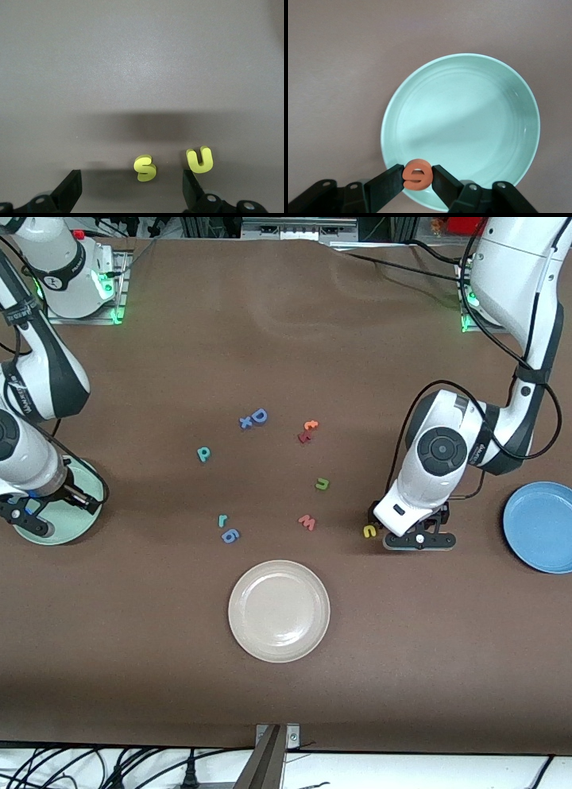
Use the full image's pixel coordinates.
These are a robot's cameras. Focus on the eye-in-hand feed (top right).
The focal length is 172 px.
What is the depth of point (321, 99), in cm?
20.4
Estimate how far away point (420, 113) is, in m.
0.215
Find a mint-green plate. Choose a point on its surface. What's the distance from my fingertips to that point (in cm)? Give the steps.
Where the fingertips would meet: at (419, 169), depth ~ 16.4 cm
Mint-green plate: at (465, 128), depth ~ 22.8 cm
Ahead = object depth - fingertip depth = 22.8 - 16.4 = 6.4 cm
Right of the fingertips ~ 5.7 cm
Down from the fingertips ~ -3.1 cm
Total distance = sqrt(ahead**2 + right**2 + down**2) = sqrt(6.4**2 + 5.7**2 + (-3.1)**2) = 9.1 cm
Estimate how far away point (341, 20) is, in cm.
19.5
